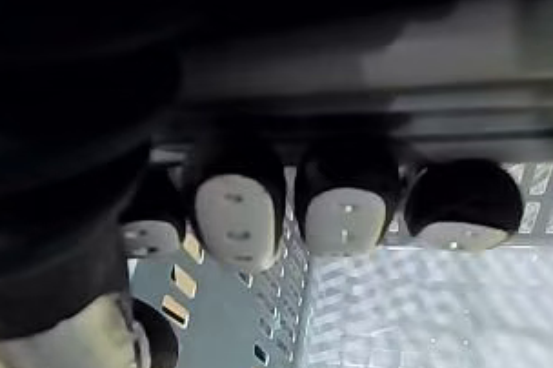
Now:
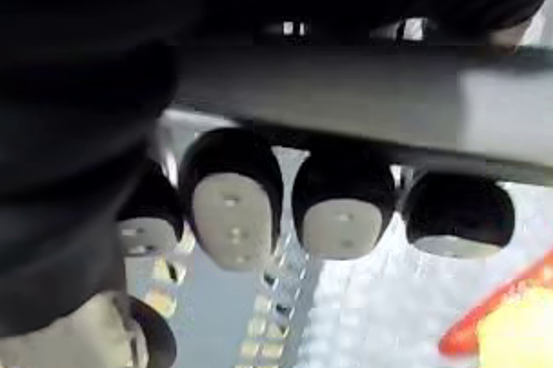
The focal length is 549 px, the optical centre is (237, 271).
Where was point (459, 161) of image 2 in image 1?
on the gripper
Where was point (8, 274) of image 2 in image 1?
on the gripper
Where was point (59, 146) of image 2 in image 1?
on the gripper
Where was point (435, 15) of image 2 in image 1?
on the gripper
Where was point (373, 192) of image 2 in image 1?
on the gripper
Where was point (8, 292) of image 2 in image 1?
on the gripper
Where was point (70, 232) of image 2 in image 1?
on the gripper
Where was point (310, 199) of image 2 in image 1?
on the gripper
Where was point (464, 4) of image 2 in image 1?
on the gripper
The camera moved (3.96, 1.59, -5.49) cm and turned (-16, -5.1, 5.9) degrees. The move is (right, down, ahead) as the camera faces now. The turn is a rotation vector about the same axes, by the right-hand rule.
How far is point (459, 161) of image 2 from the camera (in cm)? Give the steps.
Match in image 1: it moves with the camera, so can't triangulate
Estimated depth ≈ 8.1 cm
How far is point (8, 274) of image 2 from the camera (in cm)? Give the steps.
Match in image 1: it moves with the camera, so can't triangulate
Estimated depth ≈ 6.4 cm
